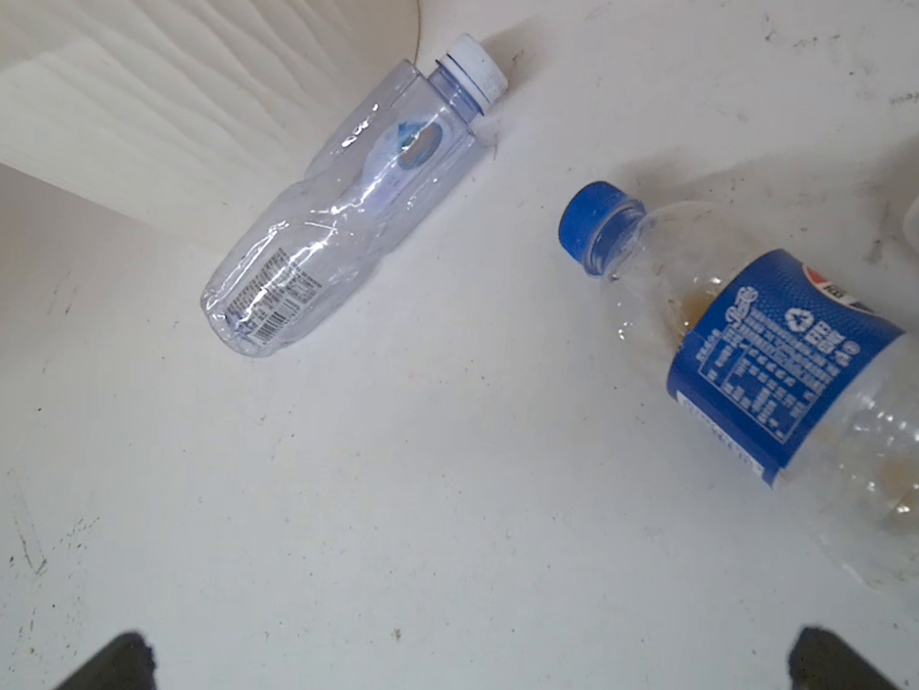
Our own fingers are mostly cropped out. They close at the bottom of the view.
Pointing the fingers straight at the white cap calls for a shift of 0.0 in right and 1.8 in up.
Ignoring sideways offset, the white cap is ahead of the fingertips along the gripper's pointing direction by 9.8 in.
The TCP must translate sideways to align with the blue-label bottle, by 3.5 in right.
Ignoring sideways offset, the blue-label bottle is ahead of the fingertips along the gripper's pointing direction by 3.5 in.
